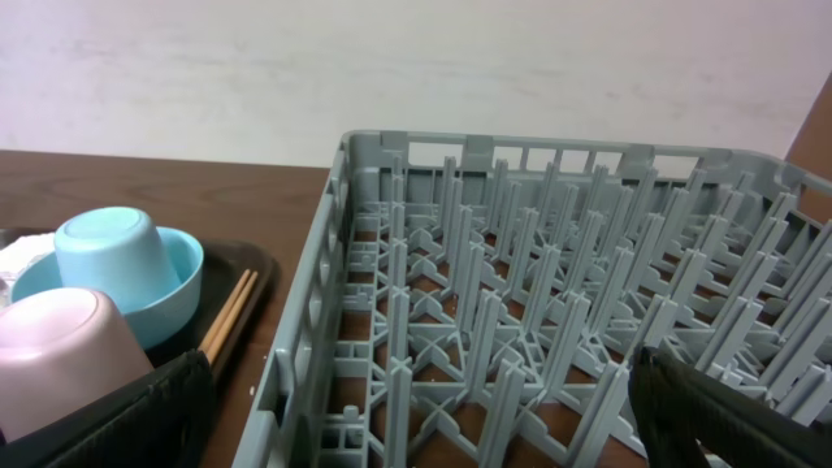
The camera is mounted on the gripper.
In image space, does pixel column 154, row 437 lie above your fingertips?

no

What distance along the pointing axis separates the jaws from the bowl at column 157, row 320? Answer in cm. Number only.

16

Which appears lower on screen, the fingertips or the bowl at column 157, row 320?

the fingertips

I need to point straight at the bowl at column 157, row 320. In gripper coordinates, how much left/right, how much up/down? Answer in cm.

left: 17 and down: 10

